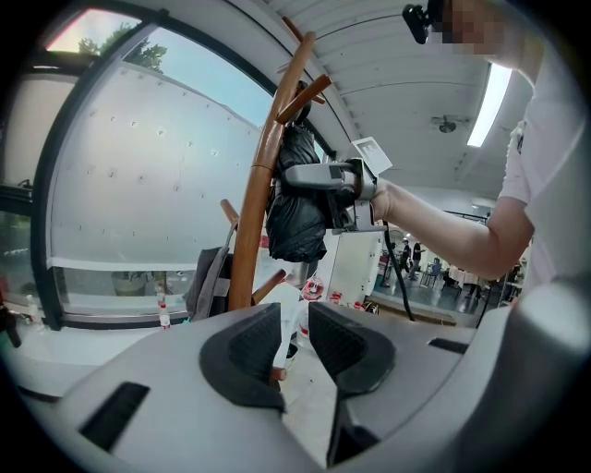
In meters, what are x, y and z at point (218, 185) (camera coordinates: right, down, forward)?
(-0.549, -0.368, 0.888)

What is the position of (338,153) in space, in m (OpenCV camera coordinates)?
(0.680, -1.323, 1.981)

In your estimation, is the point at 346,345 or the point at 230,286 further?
the point at 230,286

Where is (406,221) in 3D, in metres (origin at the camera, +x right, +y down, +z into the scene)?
(0.192, -0.027, 0.204)

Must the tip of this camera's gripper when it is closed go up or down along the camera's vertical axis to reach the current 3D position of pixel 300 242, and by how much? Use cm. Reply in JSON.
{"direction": "up", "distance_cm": 4.6}

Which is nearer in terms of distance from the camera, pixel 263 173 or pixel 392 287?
pixel 263 173

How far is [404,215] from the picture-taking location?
20.2 cm

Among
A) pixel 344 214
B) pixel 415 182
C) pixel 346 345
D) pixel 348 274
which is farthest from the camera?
pixel 415 182

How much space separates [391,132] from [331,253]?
2.020 metres

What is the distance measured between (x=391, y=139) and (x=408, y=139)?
0.848 feet

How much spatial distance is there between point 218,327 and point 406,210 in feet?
0.935

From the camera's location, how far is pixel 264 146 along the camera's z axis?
0.162 metres

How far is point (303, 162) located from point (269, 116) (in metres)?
0.086

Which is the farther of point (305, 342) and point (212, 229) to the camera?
point (305, 342)

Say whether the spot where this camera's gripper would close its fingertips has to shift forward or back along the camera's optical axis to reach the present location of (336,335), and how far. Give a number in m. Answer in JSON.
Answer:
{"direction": "back", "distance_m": 0.040}

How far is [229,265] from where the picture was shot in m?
0.195

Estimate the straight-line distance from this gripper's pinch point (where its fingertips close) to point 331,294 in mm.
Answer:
1916

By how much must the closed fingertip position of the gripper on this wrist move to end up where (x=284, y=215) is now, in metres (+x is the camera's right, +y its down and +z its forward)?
(-0.022, -0.081, 0.069)

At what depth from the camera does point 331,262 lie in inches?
73.83

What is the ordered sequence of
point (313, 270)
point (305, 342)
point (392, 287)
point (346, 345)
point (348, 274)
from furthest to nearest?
point (392, 287), point (313, 270), point (348, 274), point (305, 342), point (346, 345)

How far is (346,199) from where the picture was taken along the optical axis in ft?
0.712

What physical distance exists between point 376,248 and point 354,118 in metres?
1.967

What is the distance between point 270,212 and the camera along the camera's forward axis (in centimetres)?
18.1

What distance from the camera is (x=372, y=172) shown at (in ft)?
0.594

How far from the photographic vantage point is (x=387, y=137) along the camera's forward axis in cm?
165.1

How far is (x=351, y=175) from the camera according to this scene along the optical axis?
0.636 feet

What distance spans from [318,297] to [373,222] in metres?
1.668
